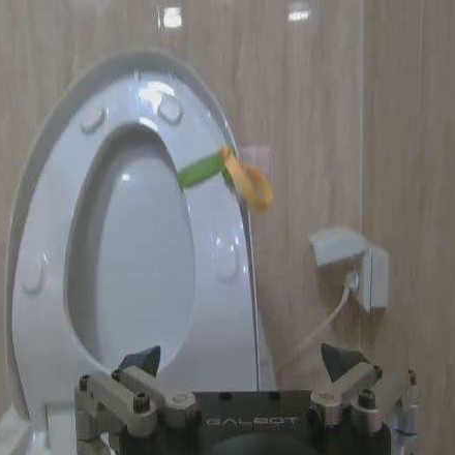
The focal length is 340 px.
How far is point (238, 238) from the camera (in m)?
0.504
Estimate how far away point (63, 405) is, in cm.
52.7
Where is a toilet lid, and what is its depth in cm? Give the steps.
Location: (128, 263)
Edge pixels: (9, 245), (247, 227)
Apparent span = √((247 - 9)² + (245 - 227)²) = 239 px
True span ≈ 38.1 cm
Distance = focal length · true span / apparent span = 340 · 38.1 / 239 = 54.2 cm
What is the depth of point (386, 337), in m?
0.729
